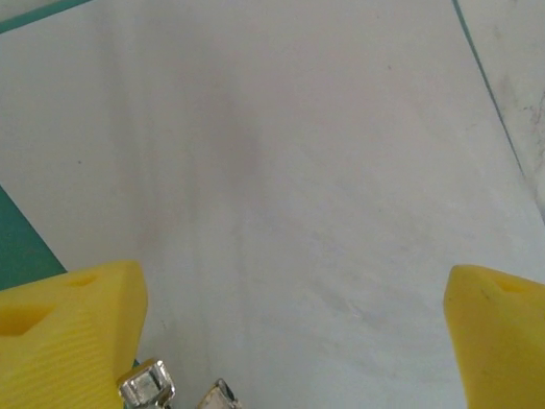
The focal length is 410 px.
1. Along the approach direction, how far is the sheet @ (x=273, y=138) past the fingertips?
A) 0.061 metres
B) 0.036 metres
A) 0.061 metres
